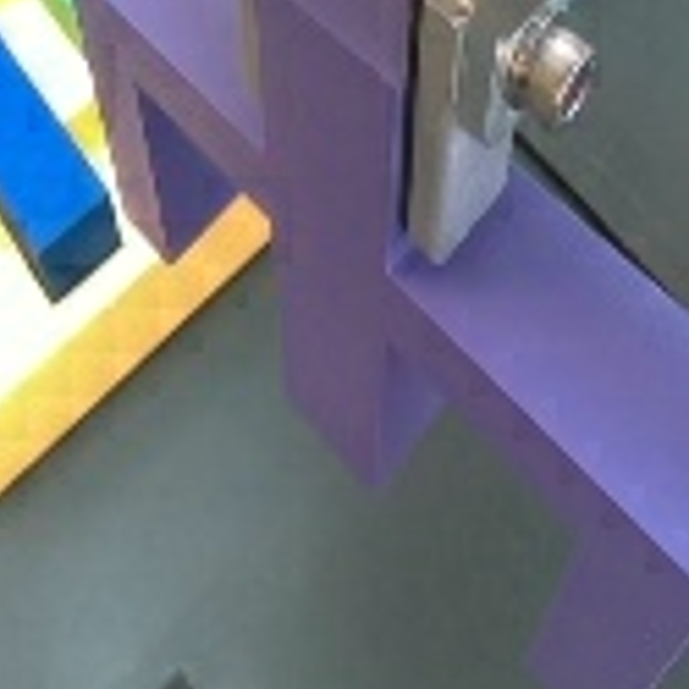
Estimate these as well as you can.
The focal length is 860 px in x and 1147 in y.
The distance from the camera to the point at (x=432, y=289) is 14.9 centimeters.
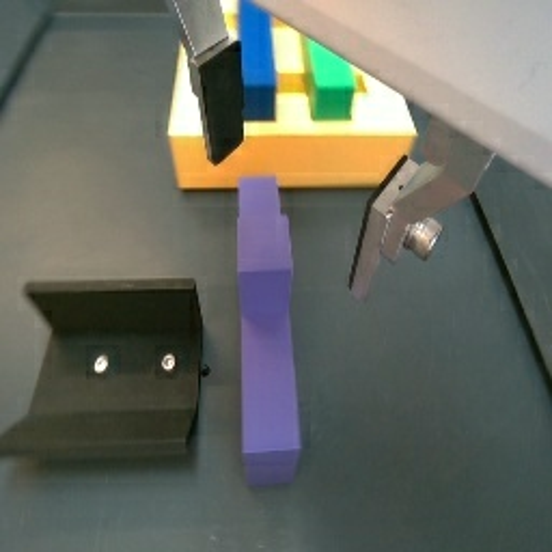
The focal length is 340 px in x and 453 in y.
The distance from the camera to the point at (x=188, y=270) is 30.3 centimeters.
